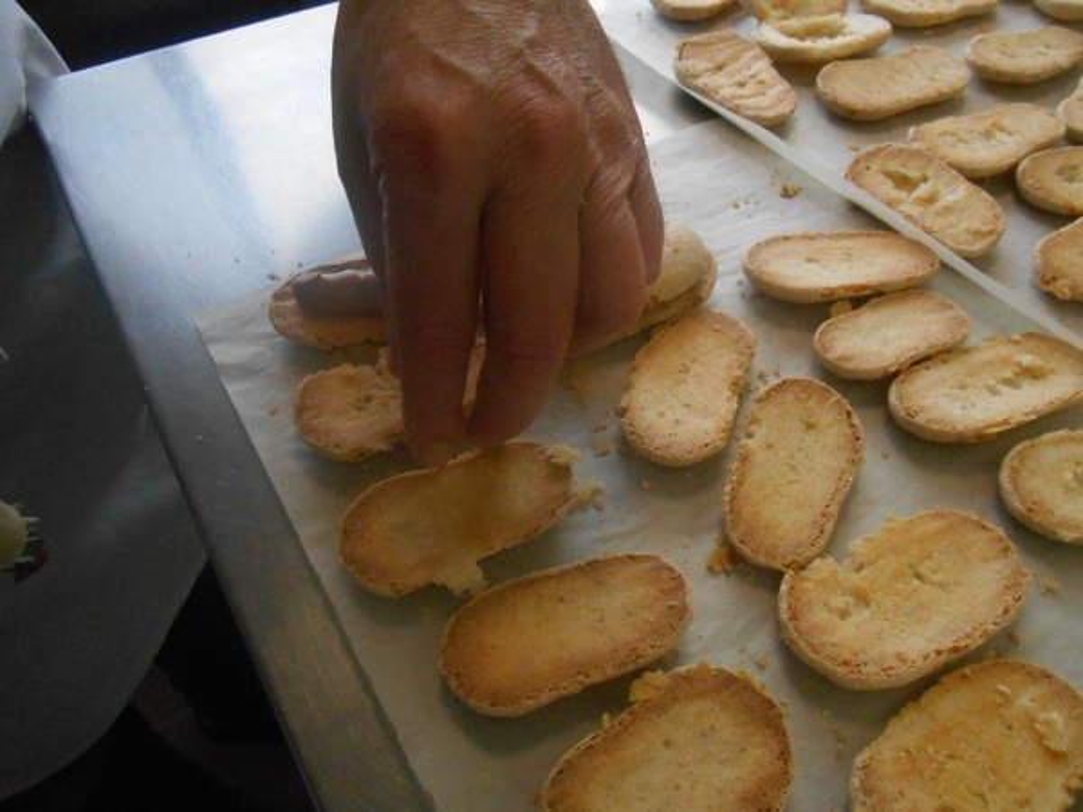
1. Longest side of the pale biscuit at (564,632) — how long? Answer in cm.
7.2
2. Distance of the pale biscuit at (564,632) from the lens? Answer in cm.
39.0
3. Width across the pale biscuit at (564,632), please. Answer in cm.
3.4
